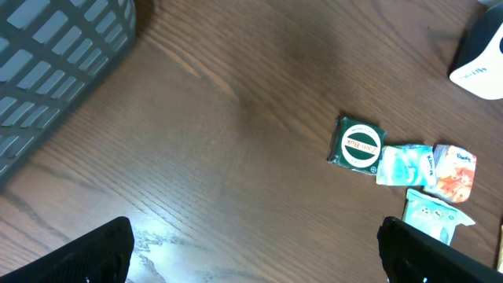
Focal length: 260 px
Question: If a pan meant to centre the green packet seen at (358, 137) went the right way but far too far, which edge of the view would the green packet seen at (358, 137) drift toward, left or right?
Answer: left

Question: Which vertical line of a 3x3 composition grid lies farther from the green packet seen at (358, 137): right or left?
Answer: left

